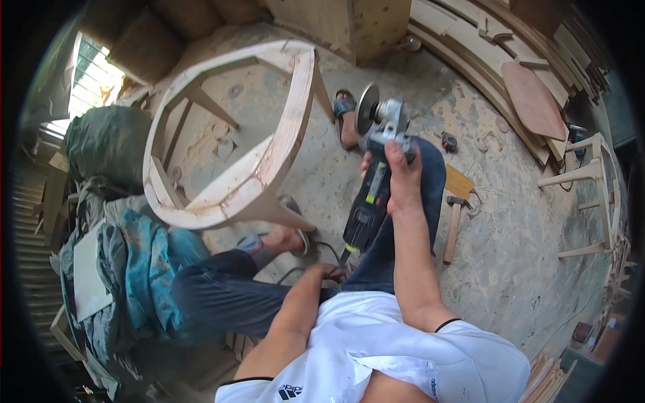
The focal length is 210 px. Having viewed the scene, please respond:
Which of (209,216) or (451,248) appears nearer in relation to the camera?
(209,216)

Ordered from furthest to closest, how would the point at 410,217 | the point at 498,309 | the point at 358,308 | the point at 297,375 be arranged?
the point at 498,309
the point at 358,308
the point at 410,217
the point at 297,375

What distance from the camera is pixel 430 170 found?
368mm

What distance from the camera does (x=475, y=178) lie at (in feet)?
2.40

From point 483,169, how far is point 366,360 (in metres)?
0.91

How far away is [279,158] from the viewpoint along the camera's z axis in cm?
34.9

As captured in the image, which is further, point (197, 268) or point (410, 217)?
point (197, 268)

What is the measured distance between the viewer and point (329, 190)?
80.5 centimetres

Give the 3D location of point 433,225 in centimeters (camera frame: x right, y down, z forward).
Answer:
(22.1, 3.9, 39.6)

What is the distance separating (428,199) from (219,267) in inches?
18.47

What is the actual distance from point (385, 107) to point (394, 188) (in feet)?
0.40

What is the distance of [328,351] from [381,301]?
22.2 centimetres

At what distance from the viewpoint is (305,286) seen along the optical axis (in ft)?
1.41

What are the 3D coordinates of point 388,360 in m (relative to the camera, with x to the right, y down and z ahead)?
(0.067, 0.171, 0.177)

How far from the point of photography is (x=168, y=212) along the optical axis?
37.1 centimetres

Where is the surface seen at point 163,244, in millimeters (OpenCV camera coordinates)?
(-577, 132, 539)

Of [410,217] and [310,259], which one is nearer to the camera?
[410,217]

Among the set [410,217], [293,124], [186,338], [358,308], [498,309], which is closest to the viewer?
[410,217]

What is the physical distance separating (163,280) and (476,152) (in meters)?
1.36

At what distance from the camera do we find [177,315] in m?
0.49

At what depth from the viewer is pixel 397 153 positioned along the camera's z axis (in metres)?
0.27

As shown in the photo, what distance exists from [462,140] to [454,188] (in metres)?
0.24

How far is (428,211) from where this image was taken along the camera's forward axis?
1.231ft
